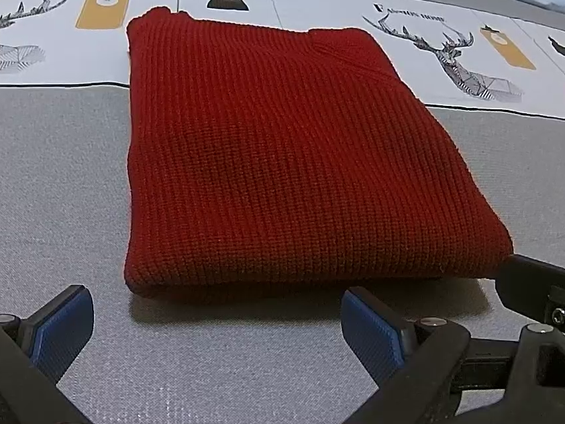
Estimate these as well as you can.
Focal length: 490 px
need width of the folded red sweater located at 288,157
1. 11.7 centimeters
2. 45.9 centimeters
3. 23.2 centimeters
3
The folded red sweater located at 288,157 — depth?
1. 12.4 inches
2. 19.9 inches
1
